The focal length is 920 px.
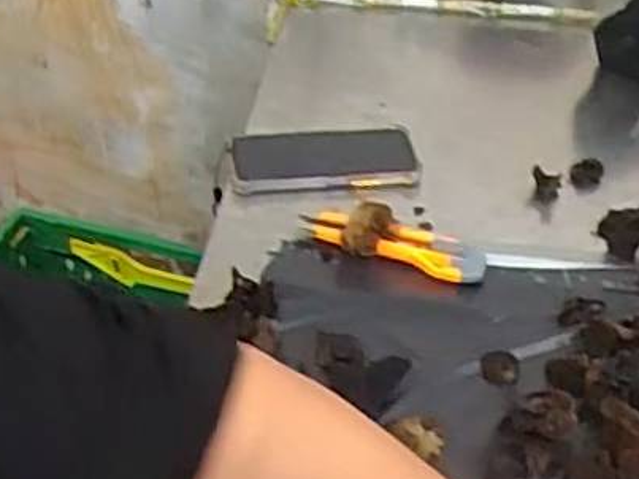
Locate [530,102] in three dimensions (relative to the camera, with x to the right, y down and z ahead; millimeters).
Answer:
(236, -154, 1012)

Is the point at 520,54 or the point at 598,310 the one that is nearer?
the point at 598,310

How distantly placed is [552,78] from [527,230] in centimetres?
32.6

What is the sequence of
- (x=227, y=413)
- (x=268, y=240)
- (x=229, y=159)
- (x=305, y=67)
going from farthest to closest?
(x=305, y=67)
(x=229, y=159)
(x=268, y=240)
(x=227, y=413)

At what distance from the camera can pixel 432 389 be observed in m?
0.63

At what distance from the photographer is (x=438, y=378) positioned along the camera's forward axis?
0.64 meters

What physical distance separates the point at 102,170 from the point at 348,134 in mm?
1037

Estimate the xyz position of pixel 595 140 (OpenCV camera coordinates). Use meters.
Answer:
(0.291, -0.105, 0.949)

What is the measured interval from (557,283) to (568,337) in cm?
7.7

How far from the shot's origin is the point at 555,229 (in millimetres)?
796

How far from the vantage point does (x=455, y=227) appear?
794 millimetres

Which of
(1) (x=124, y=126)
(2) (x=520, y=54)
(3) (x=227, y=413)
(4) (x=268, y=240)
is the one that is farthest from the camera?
(1) (x=124, y=126)

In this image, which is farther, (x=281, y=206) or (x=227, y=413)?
(x=281, y=206)

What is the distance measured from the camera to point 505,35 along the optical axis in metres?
1.11

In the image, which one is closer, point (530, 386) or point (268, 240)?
point (530, 386)

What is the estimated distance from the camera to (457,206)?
0.82 m

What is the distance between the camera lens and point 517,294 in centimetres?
71.3

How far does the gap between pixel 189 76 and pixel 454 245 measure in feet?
3.53

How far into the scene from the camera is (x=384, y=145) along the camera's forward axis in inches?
34.11

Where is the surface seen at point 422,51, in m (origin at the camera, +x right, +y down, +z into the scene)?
(0.121, -0.221, 1.075)

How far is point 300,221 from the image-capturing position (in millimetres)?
770

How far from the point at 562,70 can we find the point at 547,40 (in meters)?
0.07

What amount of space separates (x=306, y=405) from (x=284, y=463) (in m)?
0.03
